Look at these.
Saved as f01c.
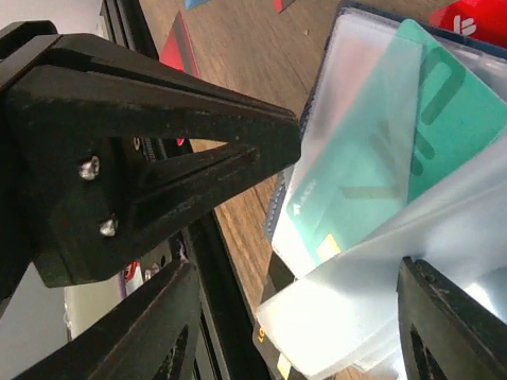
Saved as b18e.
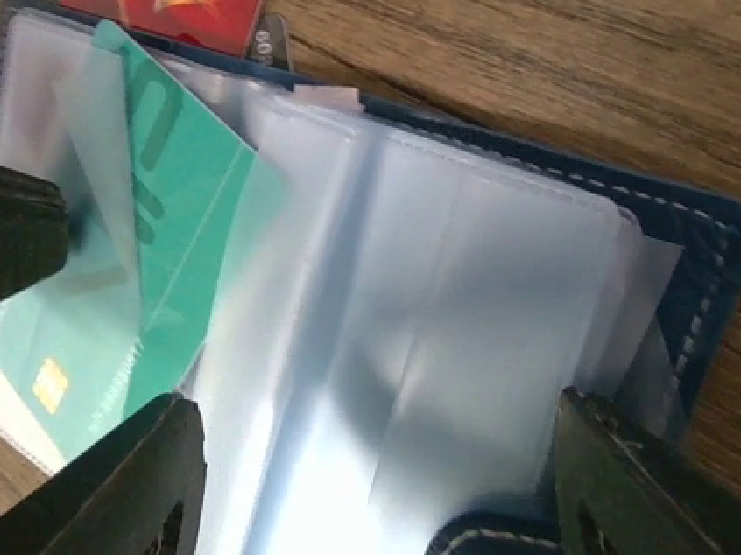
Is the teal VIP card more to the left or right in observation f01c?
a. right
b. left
a. right
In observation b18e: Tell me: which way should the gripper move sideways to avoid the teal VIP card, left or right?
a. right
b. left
a. right
